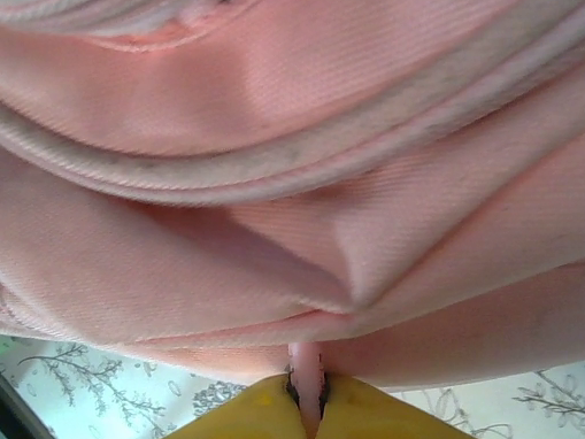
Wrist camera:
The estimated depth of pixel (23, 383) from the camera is 26cm.
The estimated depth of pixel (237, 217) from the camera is 7cm.
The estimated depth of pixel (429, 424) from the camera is 7cm.
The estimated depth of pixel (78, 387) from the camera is 24cm.
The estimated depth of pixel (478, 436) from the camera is 14cm.
